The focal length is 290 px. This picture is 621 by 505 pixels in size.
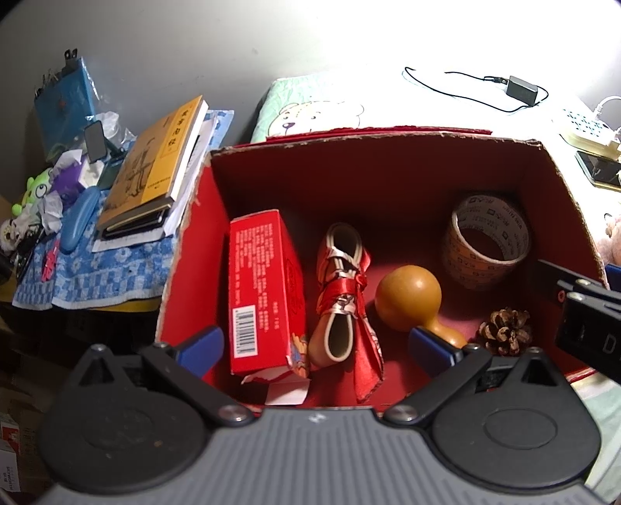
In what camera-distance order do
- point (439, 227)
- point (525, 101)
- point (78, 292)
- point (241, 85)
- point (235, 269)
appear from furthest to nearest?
1. point (241, 85)
2. point (525, 101)
3. point (78, 292)
4. point (439, 227)
5. point (235, 269)

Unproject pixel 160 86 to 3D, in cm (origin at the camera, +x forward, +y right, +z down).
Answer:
(49.8, -36.4, -39.2)

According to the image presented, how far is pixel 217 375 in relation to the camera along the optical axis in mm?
197

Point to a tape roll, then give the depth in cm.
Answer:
[489,241], 28.2 cm

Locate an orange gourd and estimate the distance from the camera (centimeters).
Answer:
(408,299), 21.1 centimeters

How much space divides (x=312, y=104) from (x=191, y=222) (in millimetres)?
364

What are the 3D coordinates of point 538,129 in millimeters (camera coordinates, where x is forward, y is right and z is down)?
(370, 390, -230)

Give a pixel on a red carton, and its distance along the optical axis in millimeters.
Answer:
(260, 288), 201 millimeters

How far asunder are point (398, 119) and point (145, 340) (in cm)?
84.4

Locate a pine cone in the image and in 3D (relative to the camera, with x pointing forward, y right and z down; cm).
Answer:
(505,330), at (20.0, 15.4, 6.0)

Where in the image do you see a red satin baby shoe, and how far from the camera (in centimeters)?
[342,295], 22.8 centimeters

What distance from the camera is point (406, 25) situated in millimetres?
404

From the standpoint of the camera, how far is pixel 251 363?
17.5 cm

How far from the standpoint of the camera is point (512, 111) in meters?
0.387

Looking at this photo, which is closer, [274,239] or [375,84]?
[274,239]

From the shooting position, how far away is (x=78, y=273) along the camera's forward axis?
365 millimetres

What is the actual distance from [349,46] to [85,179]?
0.617 metres

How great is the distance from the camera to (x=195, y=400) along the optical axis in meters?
0.062

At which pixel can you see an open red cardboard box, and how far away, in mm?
(373, 167), 228 mm

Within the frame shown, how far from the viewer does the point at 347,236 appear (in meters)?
0.273

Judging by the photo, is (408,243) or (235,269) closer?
(235,269)

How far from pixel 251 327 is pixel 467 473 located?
16.8 cm

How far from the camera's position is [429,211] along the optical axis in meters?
0.272
